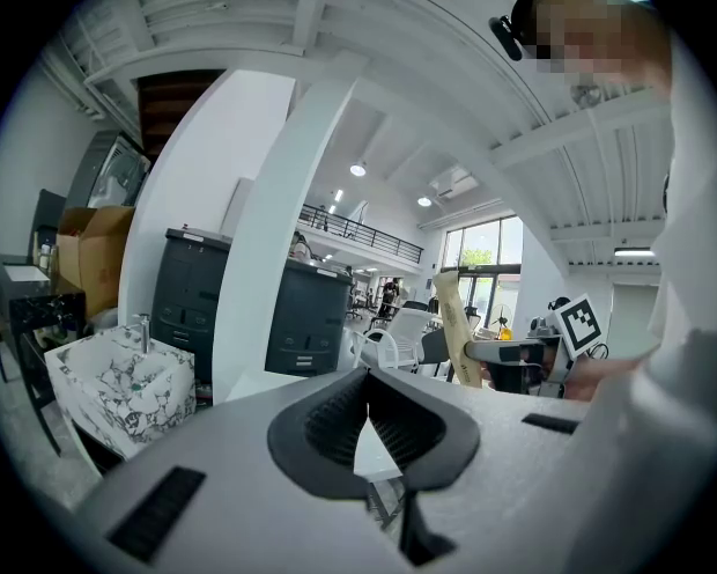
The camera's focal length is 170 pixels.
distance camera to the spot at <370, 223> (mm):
6299
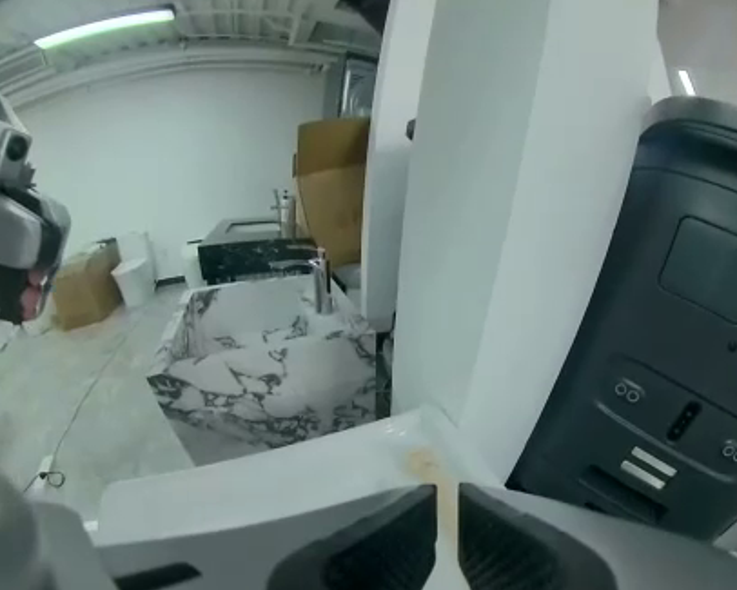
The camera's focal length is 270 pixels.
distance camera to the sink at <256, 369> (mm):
522
